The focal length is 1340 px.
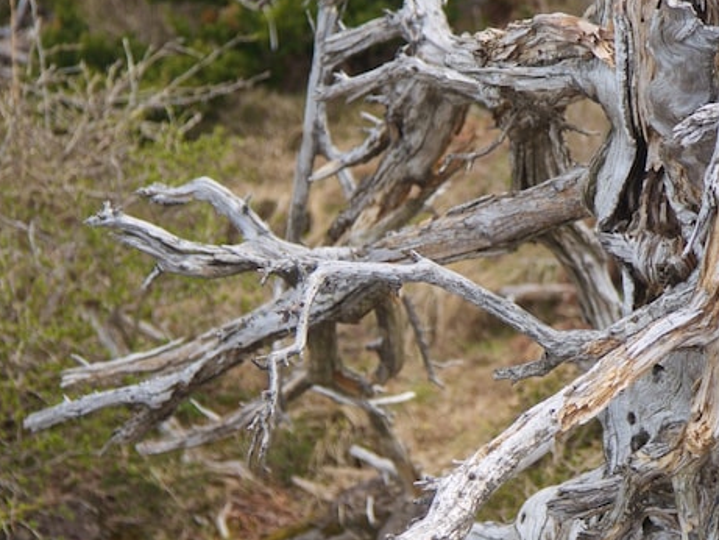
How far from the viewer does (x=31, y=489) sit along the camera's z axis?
19.8 feet

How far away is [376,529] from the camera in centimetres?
562

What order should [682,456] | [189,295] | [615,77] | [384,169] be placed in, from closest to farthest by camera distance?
[682,456] < [615,77] < [384,169] < [189,295]

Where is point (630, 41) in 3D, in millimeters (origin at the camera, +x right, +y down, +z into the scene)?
(654, -552, 3188)

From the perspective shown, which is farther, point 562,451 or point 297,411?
point 297,411

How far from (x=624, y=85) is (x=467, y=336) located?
4.53m

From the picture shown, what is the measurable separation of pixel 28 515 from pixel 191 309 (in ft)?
4.48

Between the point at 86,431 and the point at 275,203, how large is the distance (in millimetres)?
2880

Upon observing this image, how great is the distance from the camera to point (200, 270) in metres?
3.64

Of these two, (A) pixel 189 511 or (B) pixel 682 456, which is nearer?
(B) pixel 682 456

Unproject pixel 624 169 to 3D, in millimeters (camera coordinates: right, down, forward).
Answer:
(662, -252, 3297)

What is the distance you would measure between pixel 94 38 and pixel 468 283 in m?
7.07

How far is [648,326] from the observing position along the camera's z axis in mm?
2697

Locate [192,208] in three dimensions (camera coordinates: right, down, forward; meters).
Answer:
(-0.84, -0.31, 6.90)

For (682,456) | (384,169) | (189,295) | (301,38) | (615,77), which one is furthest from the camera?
(301,38)

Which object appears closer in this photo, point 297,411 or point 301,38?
point 297,411

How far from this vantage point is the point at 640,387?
10.5 ft

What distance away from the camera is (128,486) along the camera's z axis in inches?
254

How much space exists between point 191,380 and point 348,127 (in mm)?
5741

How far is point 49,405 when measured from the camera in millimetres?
5977

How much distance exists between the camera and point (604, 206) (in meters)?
3.39

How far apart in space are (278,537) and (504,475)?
3402 mm

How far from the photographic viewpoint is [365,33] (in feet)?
13.7
